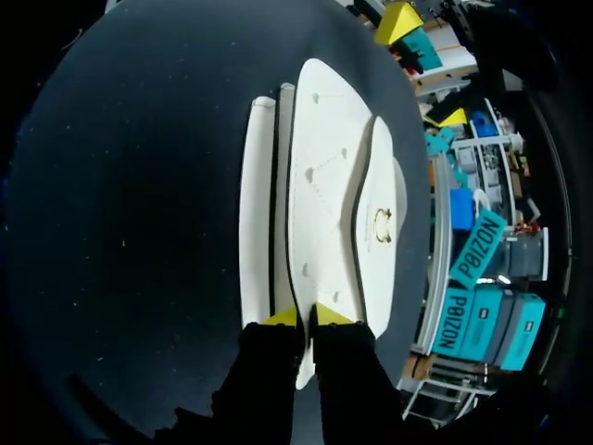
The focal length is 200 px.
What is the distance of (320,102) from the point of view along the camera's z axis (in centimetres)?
10.1

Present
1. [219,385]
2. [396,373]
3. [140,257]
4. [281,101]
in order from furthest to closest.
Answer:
[396,373] → [281,101] → [219,385] → [140,257]

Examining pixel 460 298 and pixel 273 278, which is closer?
pixel 273 278

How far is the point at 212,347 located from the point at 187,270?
5.9 cm

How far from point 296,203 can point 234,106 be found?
9.9 cm

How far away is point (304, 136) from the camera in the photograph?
0.309 feet

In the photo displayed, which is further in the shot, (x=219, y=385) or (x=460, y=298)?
(x=460, y=298)

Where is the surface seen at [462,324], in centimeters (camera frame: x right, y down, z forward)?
(72.8, 44.1, 62.0)

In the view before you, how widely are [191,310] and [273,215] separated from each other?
89 mm

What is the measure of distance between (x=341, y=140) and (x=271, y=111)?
2.73 inches

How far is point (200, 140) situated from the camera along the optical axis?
10.6cm

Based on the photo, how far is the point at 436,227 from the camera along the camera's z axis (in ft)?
2.542

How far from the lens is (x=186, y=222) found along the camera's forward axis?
104 mm

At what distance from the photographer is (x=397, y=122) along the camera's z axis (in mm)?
309

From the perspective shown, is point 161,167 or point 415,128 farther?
point 415,128

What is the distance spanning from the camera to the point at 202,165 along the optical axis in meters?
0.109

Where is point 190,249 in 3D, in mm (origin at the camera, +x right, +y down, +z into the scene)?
(-72, 12, 106)

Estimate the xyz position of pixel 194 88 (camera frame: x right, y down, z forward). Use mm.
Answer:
(-82, -103, 97)

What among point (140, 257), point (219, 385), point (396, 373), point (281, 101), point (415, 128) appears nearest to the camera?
point (140, 257)

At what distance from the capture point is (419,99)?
242.1 cm

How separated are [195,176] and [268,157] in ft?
0.186

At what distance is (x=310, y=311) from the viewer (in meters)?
0.099

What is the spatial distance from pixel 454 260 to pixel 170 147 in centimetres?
101.4
